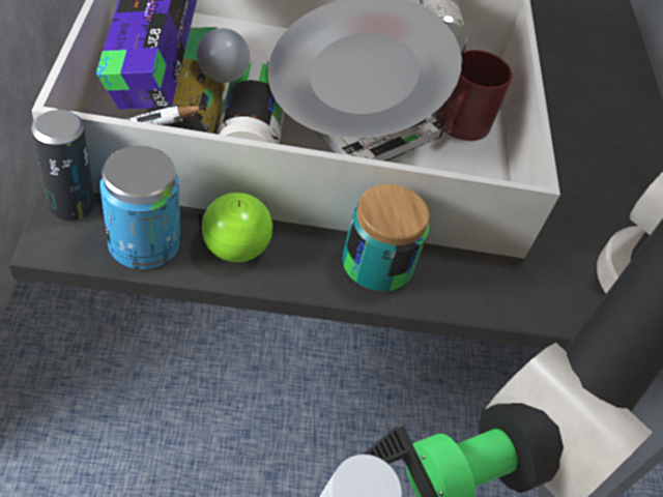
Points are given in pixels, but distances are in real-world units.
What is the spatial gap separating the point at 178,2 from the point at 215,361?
0.85m

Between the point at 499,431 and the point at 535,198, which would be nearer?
the point at 499,431

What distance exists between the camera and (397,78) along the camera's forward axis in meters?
0.98

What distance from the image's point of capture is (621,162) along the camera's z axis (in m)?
1.12

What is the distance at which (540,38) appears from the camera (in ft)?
4.21

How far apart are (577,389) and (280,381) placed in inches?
37.47

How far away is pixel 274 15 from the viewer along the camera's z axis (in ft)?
3.86

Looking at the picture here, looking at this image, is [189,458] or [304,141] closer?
[304,141]

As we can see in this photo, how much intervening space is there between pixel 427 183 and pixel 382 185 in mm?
53

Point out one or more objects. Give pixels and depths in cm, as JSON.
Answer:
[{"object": "marker", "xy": [166, 115], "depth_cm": 90.0}, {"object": "jar", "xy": [141, 206], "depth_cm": 79.3}, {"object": "plate", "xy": [365, 67], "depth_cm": 99.8}, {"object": "can", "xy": [64, 164], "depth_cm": 82.7}]

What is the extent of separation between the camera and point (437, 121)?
1078 millimetres

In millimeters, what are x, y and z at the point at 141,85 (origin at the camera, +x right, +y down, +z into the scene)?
(-216, -186, 872)

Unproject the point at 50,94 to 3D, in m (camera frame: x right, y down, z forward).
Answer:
(-0.318, -0.174, 0.867)

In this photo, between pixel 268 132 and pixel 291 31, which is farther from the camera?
pixel 291 31

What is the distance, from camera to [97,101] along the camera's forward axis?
1.03 metres

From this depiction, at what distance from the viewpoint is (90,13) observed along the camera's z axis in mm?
975

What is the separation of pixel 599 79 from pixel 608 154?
0.18 metres

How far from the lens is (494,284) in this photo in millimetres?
940
